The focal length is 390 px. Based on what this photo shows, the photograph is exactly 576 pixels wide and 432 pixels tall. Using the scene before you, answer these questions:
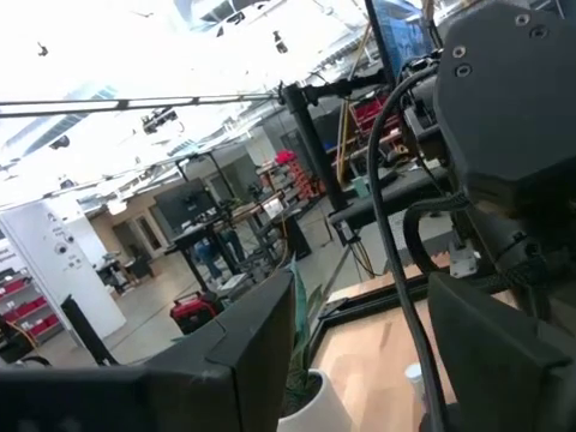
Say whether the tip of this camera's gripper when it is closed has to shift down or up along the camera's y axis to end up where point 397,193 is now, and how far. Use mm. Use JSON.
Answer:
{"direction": "up", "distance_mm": 81}

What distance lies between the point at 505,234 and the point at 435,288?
116mm

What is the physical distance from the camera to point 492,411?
70 millimetres

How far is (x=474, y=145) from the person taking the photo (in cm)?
12.8

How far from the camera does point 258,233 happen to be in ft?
16.396

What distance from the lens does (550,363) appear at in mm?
55

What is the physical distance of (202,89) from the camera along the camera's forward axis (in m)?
4.829

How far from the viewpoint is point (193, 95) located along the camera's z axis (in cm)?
485.0

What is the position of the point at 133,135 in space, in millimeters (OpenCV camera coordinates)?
(-1969, -1043, 5231)

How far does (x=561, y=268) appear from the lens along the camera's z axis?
157mm

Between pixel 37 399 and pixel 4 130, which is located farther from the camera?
pixel 4 130

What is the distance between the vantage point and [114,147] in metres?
5.217

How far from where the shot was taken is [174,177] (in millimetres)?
5440

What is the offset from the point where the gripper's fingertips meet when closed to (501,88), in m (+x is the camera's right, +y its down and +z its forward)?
(0.053, -0.065, 0.021)

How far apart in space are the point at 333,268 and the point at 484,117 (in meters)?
3.771

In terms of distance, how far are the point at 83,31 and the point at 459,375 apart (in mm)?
4537

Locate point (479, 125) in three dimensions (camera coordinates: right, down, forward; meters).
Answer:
(0.067, -0.032, 0.130)

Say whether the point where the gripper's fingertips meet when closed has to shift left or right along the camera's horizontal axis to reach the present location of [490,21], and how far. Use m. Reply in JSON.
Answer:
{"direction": "right", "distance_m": 0.054}

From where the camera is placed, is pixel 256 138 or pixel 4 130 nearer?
pixel 4 130

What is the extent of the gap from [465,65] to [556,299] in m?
0.106

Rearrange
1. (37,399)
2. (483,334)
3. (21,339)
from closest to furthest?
1. (37,399)
2. (483,334)
3. (21,339)

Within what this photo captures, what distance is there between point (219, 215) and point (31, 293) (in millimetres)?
2127

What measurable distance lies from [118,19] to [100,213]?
2.503 meters

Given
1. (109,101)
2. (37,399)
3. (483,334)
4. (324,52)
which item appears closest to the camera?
(37,399)

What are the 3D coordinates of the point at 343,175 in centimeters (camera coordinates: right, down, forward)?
(17.9, -12.7, 122.4)

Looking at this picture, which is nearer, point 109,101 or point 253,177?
point 109,101

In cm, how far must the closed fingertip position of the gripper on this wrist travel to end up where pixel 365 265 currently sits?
132.2
